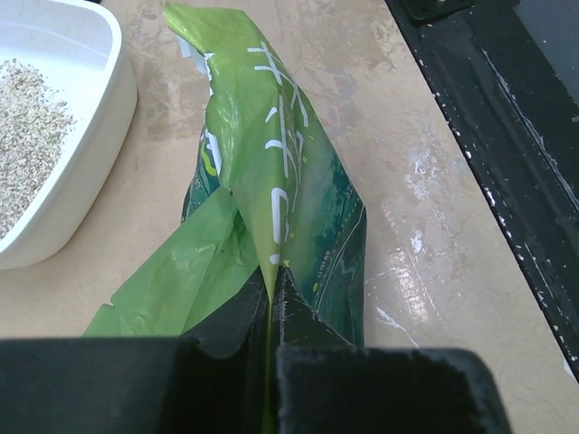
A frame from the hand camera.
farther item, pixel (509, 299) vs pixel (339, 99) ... Pixel (339, 99).
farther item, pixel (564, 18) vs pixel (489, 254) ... Pixel (564, 18).
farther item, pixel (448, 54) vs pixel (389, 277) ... Pixel (448, 54).
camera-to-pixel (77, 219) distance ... 329 millimetres.
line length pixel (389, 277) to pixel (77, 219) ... 291 millimetres.
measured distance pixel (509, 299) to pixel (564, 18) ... 296 millimetres.
